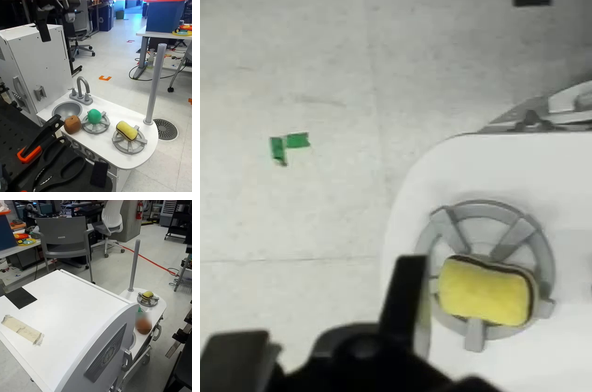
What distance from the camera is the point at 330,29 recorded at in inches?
46.72

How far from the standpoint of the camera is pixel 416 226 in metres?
0.663

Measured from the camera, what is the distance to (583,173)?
0.594 meters

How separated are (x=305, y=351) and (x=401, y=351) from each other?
127.5cm

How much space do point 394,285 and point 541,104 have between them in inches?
23.72

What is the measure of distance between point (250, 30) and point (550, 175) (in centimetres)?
79.2

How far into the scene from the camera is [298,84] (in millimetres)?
1231

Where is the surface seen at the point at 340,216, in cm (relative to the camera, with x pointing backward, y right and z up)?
(-125.9, -9.6, -3.6)

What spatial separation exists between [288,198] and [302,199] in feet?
0.098

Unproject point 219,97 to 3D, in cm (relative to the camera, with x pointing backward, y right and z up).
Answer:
(-129.6, -30.9, 17.6)

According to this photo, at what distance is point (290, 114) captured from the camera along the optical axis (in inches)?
49.22

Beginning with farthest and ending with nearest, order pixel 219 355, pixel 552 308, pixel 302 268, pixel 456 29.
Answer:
pixel 302 268, pixel 456 29, pixel 552 308, pixel 219 355

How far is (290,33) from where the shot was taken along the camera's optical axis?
1.217 metres

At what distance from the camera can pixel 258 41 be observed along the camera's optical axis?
48.94 inches

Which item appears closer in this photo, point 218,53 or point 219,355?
point 219,355

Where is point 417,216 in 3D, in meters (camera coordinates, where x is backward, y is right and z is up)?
(-0.660, 0.022, -0.019)

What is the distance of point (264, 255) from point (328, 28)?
1.442 ft

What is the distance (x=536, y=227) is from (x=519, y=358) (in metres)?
0.134

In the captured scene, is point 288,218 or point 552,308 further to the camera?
point 288,218

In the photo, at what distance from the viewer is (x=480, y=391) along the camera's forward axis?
94 mm

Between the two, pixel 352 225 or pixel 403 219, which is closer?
pixel 403 219

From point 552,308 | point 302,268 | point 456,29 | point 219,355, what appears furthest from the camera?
point 302,268

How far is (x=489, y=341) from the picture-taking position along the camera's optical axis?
0.657 metres
